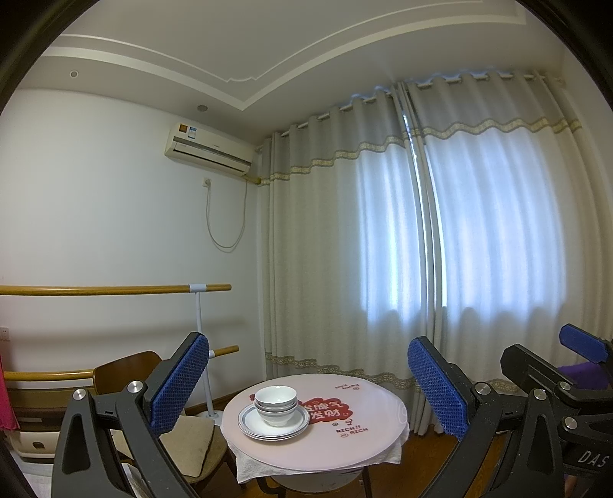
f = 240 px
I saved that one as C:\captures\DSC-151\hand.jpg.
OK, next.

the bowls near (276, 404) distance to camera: 0.54 meters
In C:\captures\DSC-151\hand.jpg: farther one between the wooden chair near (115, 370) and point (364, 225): point (364, 225)
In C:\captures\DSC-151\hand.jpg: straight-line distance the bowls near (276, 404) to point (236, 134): 2.30 meters
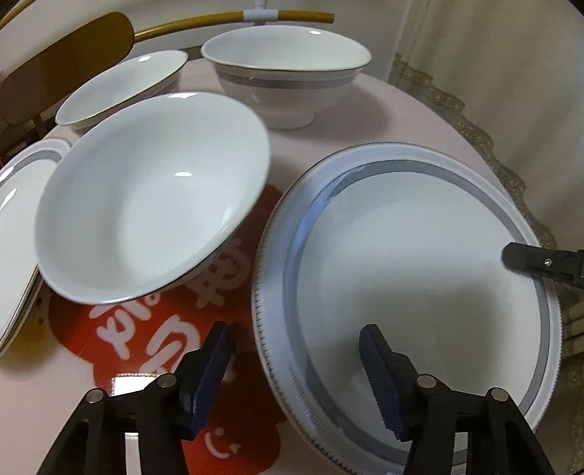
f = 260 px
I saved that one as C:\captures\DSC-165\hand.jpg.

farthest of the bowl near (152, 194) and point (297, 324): the bowl near (152, 194)
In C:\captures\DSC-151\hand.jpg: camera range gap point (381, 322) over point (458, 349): 0.30 meters
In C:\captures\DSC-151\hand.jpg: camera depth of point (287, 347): 1.90 meters
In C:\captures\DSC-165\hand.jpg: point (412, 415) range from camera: 0.06 meters
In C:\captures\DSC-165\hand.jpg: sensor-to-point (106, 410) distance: 0.05 meters
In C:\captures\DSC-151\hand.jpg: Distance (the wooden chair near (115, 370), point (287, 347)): 1.39 meters
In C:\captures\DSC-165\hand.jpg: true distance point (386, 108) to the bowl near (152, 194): 0.27 meters
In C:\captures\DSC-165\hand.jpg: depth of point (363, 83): 0.30 meters
